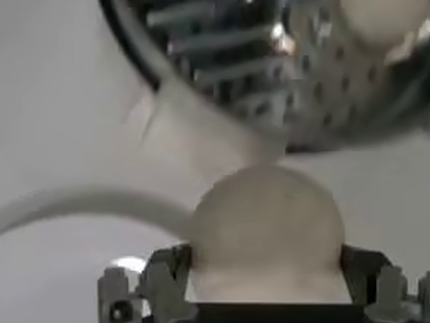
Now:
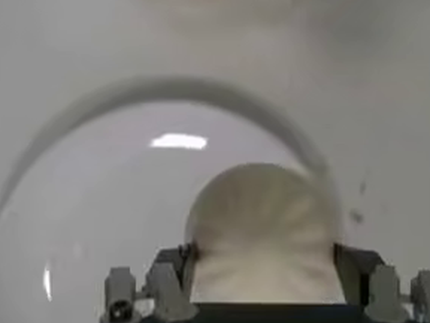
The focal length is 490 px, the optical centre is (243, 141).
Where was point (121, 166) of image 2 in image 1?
[61, 272]
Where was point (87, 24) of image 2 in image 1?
[70, 128]
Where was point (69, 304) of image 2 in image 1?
out of view
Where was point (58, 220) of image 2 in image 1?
out of view
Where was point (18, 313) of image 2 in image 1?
out of view
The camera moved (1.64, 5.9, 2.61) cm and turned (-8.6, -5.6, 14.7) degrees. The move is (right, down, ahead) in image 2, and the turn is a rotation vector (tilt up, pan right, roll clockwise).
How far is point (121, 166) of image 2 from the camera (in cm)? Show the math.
Match in image 1: (61, 272)
Lens distortion: small
With the camera's turn undone = (61, 272) rotated by (8.6, 5.6, -14.7) degrees = (146, 227)
Disparity in y = 227 - 166 = 61 px
Pixels from centre = 227 - 141 = 86 px
Depth = (focal length × move down - pixels from centre × move ahead) / disparity = (490 × 5.9 - 86 × 2.61) / 61 = (2891 - 224.46) / 61 = 2666.54 / 61 = 43.7 cm
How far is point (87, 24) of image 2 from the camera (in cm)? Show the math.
Match in image 1: (70, 128)
Lens distortion: small
With the camera's turn undone = (70, 128) rotated by (8.6, 5.6, -14.7) degrees = (114, 94)
Disparity in y = 94 - 24 = 70 px
Pixels from centre = 94 - 141 = -47 px
Depth = (focal length × move down - pixels from centre × move ahead) / disparity = (490 × 5.9 - (-47) × 2.61) / 70 = (2891 - (-122.67)) / 70 = 3013.67 / 70 = 43.1 cm
